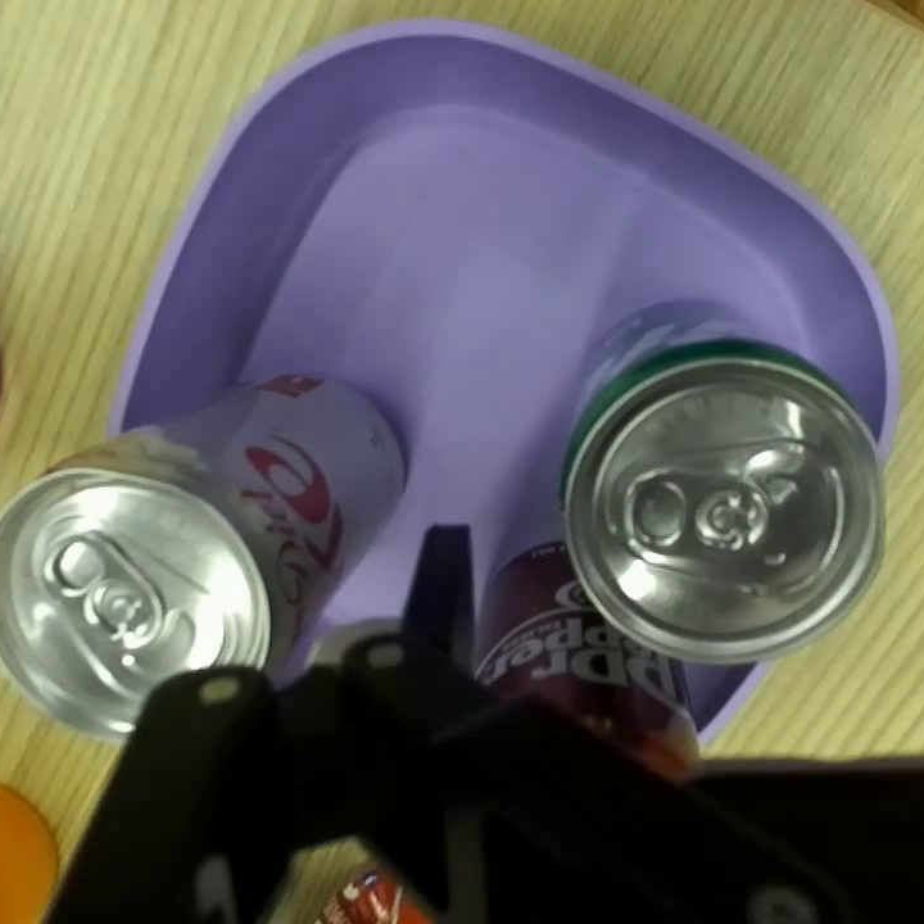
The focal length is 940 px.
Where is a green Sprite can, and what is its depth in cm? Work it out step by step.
Location: (720, 466)
Opposite edges: (564, 477), (882, 488)
Span in pixels = sqrt((882 - 564)^2 + (488 - 477)^2) = 318 px
True span: about 5.3 cm
Depth = focal length * true span / span in pixels = 940 * 5.3 / 318 = 15.7 cm
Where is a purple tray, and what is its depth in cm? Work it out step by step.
Location: (457, 200)
Opposite edges: (112, 415), (792, 184)
Span in pixels = sqrt((792 - 112)^2 + (415 - 184)^2) = 718 px
True span: about 18.0 cm
Depth = focal length * true span / span in pixels = 940 * 18.0 / 718 = 23.6 cm
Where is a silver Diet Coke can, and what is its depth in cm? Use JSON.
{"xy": [166, 556], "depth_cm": 16.2}
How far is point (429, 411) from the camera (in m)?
0.270
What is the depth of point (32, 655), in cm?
16.5
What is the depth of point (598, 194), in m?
0.254
